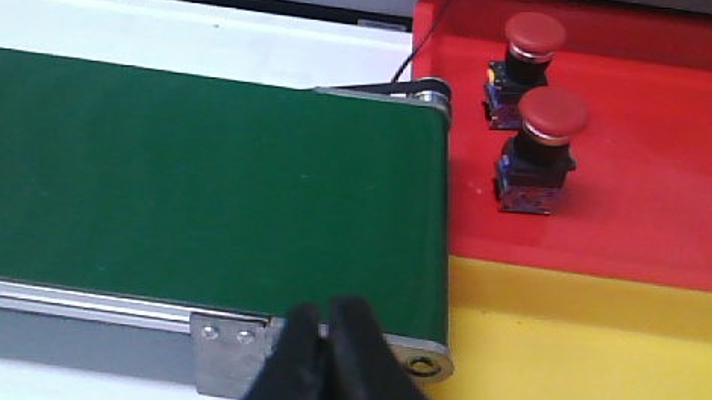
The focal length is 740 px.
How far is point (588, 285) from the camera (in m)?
0.395
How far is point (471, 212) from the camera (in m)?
0.458
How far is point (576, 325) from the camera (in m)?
0.405
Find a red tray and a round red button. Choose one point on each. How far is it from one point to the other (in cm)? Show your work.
Red tray: at (687, 193), depth ≈ 48.2 cm
Round red button: at (532, 31), depth ≈ 46.5 cm
Gap across the image ≈ 14.5 cm
Depth gap = 48.2 − 46.5 = 1.7 cm
Straight-line distance = √(gap across the image² + depth gap²) = √(14.5² + 1.7²) = 14.6 cm
